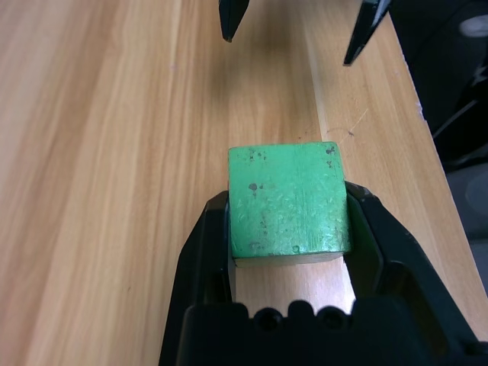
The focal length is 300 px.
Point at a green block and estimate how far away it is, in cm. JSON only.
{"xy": [287, 188], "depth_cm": 10.6}
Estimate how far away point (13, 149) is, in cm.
28.1
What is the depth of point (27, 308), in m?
0.219
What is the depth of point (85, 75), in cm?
31.6
